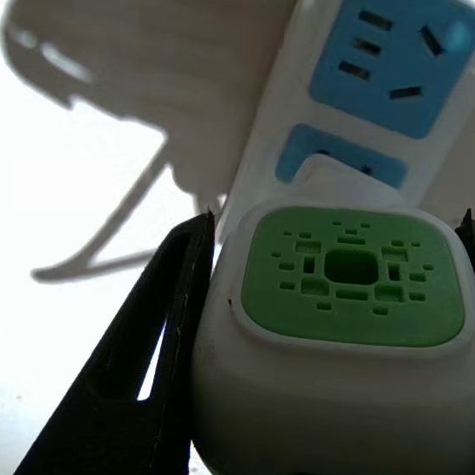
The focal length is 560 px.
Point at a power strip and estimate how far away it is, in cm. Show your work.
Position in the image: (377, 79)
Opposite edges: (274, 66), (459, 132)
Size in the image = √((459 - 274)² + (132 - 66)²) = 196 px
Actual size ≈ 6.1 cm
Distance from the camera = focal length × actual size / size in the image = 560 × 6.1 / 196 = 17.4 cm
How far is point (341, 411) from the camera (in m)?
0.075
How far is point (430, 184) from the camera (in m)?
0.192
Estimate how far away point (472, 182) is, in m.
0.192
